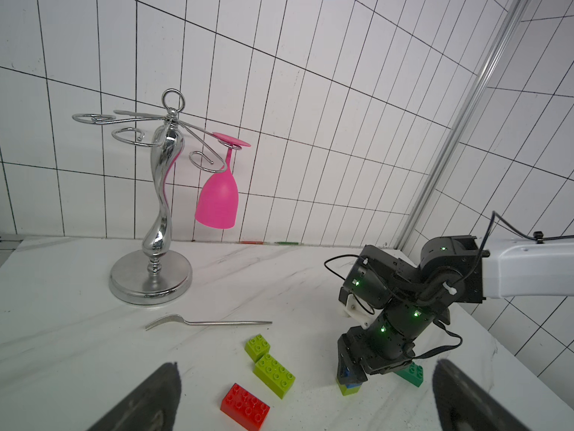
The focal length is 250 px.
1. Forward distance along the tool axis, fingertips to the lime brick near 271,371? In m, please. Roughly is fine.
0.20 m
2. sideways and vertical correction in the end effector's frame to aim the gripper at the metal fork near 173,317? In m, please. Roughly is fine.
0.23 m left, then 0.25 m down
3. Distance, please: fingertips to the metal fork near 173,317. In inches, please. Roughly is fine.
17 in
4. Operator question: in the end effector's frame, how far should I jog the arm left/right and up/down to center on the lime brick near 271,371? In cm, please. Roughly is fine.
5 cm left, then 29 cm down
